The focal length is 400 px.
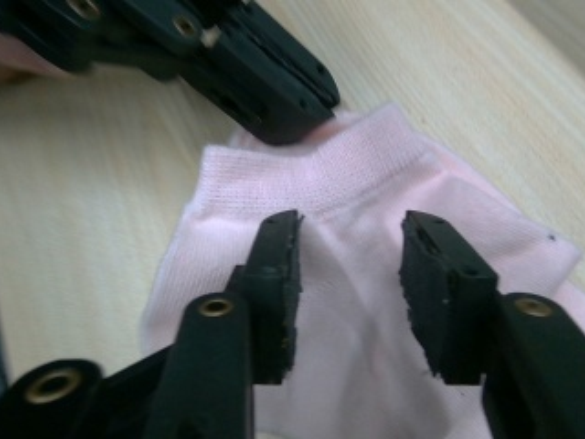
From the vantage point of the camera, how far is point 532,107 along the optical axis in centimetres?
13.4

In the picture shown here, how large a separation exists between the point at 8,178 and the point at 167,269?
0.09m

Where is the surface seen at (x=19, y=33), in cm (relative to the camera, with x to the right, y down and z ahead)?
(-5.9, -4.1, 9.0)

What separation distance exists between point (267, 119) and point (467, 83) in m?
0.08

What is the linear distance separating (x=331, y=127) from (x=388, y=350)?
5.9 cm

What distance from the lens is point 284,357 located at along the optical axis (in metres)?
0.07

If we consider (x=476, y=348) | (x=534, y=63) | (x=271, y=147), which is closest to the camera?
(x=476, y=348)

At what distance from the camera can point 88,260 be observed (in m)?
0.13

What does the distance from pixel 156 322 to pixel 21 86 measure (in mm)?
120

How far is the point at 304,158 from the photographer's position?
102 millimetres

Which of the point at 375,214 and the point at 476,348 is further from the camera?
the point at 375,214

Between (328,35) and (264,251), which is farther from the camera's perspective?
(328,35)

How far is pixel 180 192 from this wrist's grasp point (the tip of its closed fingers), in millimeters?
62

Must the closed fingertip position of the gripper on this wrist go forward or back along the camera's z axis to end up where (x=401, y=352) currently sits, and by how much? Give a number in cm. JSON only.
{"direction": "back", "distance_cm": 1.9}

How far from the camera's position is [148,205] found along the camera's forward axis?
138 mm

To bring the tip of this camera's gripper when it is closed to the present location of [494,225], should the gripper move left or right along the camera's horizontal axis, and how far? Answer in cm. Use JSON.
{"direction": "right", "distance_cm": 3.2}

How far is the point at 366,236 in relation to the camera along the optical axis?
98 mm

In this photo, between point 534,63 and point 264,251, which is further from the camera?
point 534,63

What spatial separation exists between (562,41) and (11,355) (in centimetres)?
21.6

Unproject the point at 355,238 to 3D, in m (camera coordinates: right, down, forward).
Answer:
(0.016, 0.005, 0.098)

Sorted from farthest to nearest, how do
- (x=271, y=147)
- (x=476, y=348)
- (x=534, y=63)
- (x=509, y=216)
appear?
(x=534, y=63) > (x=271, y=147) > (x=509, y=216) > (x=476, y=348)

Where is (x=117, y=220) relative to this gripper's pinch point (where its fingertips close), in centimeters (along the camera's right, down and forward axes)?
(-7.4, -0.6, 2.5)

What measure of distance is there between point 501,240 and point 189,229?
7.6 centimetres

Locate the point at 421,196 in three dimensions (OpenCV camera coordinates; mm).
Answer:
(33, -6, 100)

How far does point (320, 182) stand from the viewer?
9.9 centimetres

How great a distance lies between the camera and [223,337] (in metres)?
0.06

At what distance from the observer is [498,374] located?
6.3 centimetres
